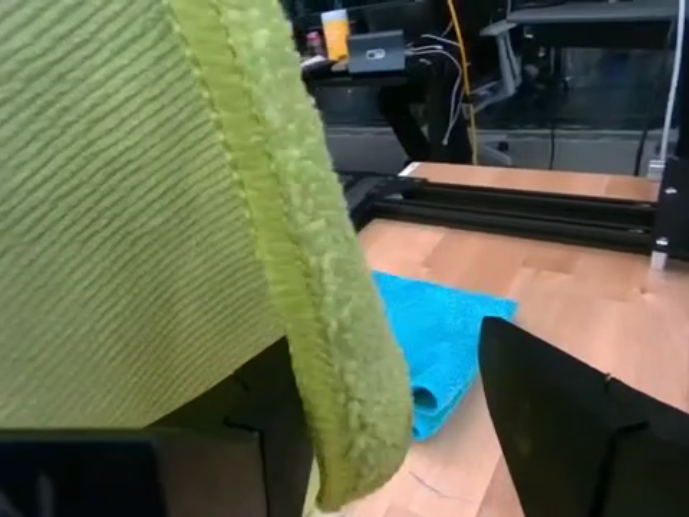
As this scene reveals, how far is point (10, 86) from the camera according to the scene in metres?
0.088

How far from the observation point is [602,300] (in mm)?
379

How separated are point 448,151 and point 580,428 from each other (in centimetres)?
211.2

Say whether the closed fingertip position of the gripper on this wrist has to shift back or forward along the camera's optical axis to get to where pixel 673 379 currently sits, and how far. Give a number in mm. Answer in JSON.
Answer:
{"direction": "forward", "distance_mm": 192}

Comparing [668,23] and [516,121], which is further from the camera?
[516,121]

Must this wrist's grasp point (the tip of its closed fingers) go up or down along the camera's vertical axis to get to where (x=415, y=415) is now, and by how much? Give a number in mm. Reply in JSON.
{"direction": "down", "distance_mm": 81}

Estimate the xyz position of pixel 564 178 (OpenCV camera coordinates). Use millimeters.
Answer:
(278, -100, 575)

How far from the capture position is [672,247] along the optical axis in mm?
388

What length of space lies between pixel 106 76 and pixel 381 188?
1.731ft

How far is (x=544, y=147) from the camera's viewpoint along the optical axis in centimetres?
270.7

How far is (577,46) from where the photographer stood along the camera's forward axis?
81.4cm

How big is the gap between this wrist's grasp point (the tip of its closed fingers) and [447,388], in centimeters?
20.7

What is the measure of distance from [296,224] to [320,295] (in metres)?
0.013

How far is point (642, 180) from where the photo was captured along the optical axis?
1.759 ft

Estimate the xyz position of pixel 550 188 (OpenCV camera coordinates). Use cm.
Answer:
(25.4, -8.6, 56.2)

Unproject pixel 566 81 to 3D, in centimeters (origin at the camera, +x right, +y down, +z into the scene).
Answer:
(146.6, -117.1, 300.8)

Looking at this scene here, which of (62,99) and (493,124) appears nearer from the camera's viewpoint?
(62,99)

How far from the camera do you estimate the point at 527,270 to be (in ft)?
1.422

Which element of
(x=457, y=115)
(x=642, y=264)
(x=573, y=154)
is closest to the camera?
(x=642, y=264)

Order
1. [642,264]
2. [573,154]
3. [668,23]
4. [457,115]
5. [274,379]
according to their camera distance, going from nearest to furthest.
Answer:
1. [274,379]
2. [642,264]
3. [668,23]
4. [457,115]
5. [573,154]

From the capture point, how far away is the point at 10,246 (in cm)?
9.5

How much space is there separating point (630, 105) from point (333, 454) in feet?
11.017

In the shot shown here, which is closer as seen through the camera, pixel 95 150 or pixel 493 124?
pixel 95 150

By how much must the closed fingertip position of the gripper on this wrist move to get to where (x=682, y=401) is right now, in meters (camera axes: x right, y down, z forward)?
(0.203, 0.072, 0.177)

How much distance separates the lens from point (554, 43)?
855 mm

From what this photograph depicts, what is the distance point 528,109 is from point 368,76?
1588mm

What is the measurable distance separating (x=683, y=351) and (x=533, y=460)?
0.320 meters
